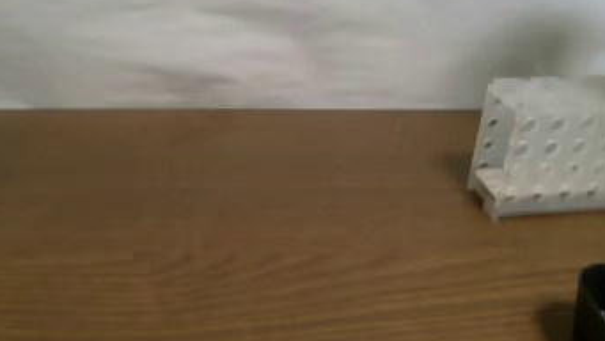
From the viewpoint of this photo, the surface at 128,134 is fifty-eight centimetres away.
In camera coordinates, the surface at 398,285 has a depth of thirty-nine centimetres.
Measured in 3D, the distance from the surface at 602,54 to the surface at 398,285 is forty centimetres.
